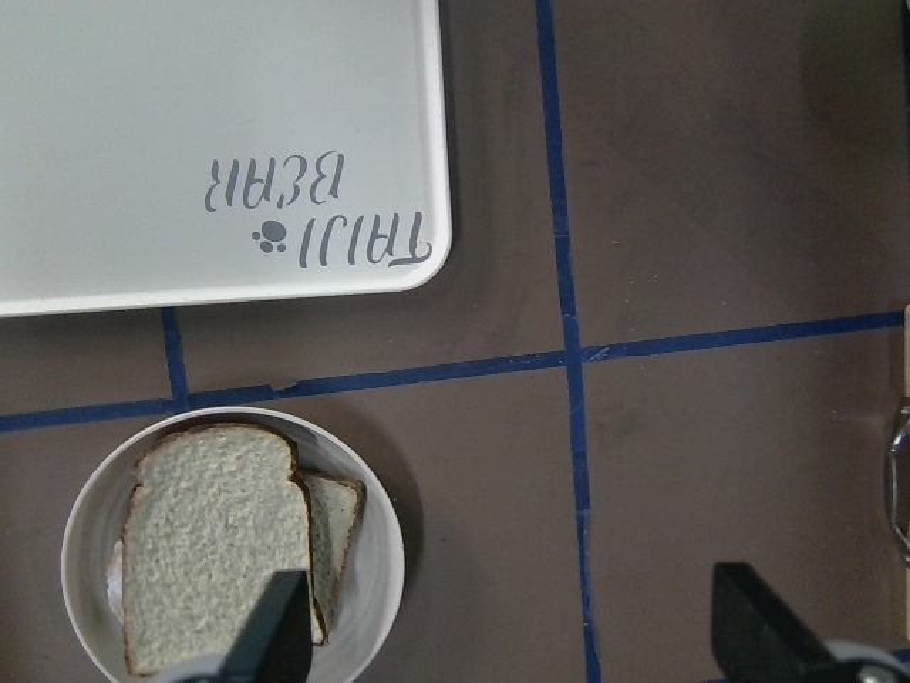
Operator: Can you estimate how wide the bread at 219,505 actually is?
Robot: Around 10.4 cm
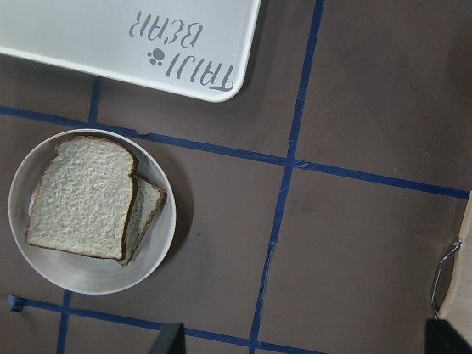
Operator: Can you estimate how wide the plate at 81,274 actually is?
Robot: Around 20.0 cm
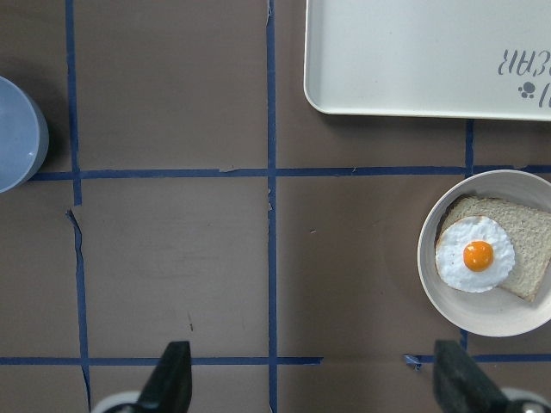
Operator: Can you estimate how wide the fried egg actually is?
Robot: Around 9.2 cm
